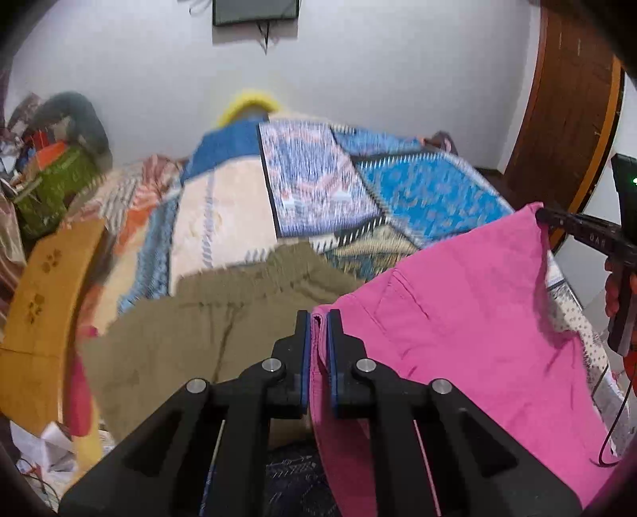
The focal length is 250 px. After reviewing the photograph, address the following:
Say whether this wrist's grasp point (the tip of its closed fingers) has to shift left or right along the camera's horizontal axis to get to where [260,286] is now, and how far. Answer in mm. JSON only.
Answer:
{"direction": "left", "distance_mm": 64}

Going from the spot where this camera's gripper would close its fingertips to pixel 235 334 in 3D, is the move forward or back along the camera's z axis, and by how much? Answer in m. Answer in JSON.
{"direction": "forward", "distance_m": 0.091}

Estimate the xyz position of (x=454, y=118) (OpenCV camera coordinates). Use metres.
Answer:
(0.977, -0.998, 1.358)

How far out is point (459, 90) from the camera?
3.886 feet

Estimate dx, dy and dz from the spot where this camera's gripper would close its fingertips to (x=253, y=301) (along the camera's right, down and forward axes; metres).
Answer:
(-0.068, 0.012, 0.116)

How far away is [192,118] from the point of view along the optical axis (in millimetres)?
1012

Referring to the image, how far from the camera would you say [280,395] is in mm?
66

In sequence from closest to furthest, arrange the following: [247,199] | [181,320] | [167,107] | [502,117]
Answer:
[181,320] < [247,199] < [167,107] < [502,117]

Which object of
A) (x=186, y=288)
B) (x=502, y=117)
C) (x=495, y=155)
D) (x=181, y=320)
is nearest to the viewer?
(x=181, y=320)

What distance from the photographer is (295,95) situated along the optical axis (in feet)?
3.574

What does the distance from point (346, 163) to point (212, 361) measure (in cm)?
40.2

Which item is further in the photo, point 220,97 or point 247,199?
point 220,97

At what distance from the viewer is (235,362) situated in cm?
20.0

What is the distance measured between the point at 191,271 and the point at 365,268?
0.226 meters

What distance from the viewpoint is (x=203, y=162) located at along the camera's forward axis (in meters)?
0.457

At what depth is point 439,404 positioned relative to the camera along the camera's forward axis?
0.054 m

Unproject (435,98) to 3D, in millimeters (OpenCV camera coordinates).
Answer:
(769, -1048, 1226)

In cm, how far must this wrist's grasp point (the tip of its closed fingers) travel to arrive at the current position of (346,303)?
2.3

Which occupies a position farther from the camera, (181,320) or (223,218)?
(223,218)

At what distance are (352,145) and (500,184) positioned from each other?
6.627 ft

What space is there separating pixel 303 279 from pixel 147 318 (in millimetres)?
187

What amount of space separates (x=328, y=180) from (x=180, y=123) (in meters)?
1.123

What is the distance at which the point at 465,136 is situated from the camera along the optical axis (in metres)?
1.487

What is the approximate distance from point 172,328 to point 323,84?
4.364 feet

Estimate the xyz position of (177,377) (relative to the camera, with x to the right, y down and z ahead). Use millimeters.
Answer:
(-129, 110, 176)

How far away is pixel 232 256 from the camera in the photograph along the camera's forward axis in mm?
314

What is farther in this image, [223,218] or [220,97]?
[220,97]
